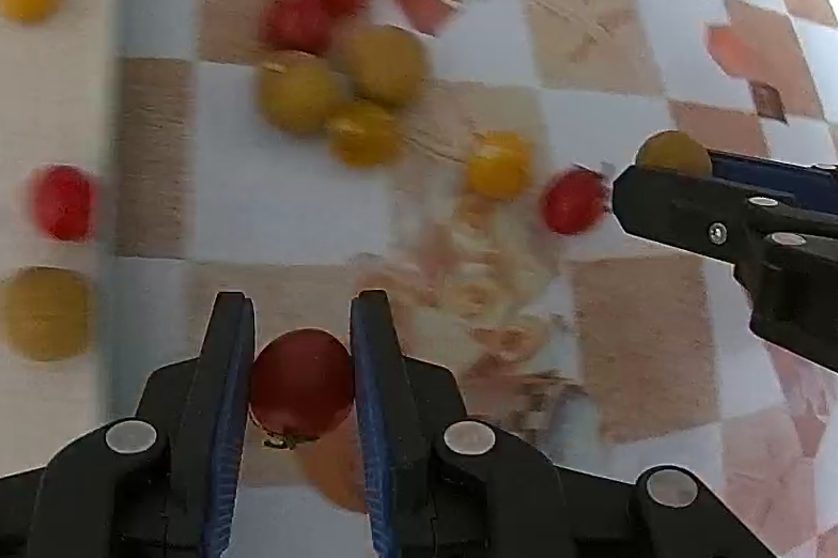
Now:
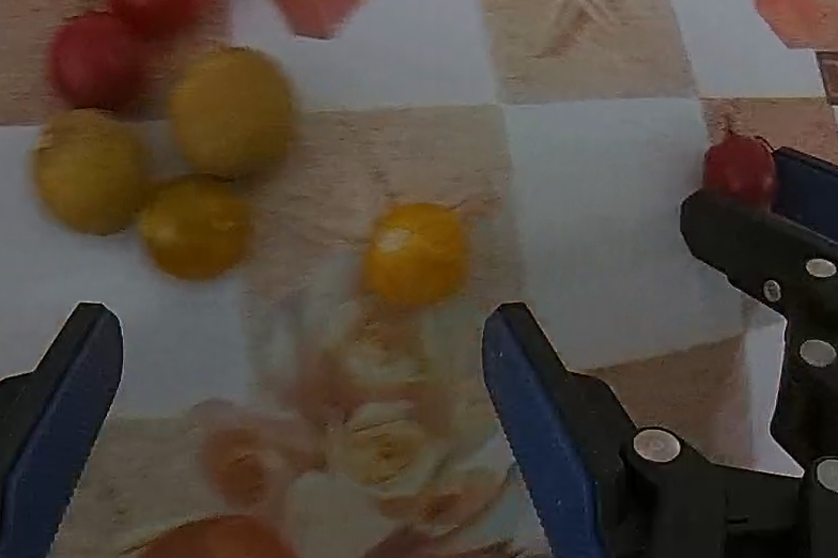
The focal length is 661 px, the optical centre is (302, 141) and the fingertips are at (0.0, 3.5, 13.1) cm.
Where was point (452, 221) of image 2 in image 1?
[522, 148]
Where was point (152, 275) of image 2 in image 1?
[333, 166]
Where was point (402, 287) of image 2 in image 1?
[494, 183]
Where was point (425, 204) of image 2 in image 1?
[508, 134]
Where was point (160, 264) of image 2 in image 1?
[339, 159]
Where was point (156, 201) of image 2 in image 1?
[349, 113]
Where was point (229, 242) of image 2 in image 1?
[386, 147]
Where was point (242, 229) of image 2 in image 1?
[393, 141]
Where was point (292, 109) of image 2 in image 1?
[422, 72]
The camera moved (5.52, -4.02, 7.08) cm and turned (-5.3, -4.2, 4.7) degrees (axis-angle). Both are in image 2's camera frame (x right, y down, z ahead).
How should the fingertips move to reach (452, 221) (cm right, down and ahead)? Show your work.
In image 1: (522, 148)
Lens distortion: small
Corrected for the turn = (522, 148) rotated by (5.3, 4.2, -4.7) degrees = (576, 65)
Parallax in y = 65 - 221 = -156 px
Pixels from centre = 65 - 141 = -76 px
Depth = (focal length * move down - pixels from centre * move ahead) / parallax = (661 * (-4.02) - (-76) * 7.08) / (-156) = (-2657.22 - (-538.08)) / (-156) = -2119.14 / (-156) = 13.6 cm
Right of the camera = (x - centre x) * depth / focal length = (452 - 302) * 13.6 / 661 = 3.1 cm
Down from the camera = (y - centre y) * depth / focal length = (221 - 141) * 13.6 / 661 = 1.6 cm
From the fingertips = (right, down, depth) - fingertips = (3.1, 1.6, 13.6) - (0.0, 3.5, 13.1) = (3.1, -1.9, 0.5) cm
Between the fingers? maybe
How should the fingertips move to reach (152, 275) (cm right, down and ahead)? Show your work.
In image 1: (333, 166)
Lens distortion: small
Corrected for the turn = (333, 166) rotated by (5.3, 4.2, -4.7) degrees = (381, 100)
Parallax in x = 381 - 152 = 229 px
Pixels from centre = 381 - 302 = 79 px
Depth = (focal length * move right - pixels from centre * move ahead) / parallax = (661 * 5.52 - 79 * 7.08) / 229 = (3648.72 - 559.32) / 229 = 3089.4 / 229 = 13.5 cm
Right of the camera ~ -3.2 cm
Down from the camera ~ 2.8 cm
From the fingertips = (right, down, depth) - fingertips = (-3.2, 2.8, 13.5) - (0.0, 3.5, 13.1) = (-3.2, -0.7, 0.4) cm
Between the fingers? maybe
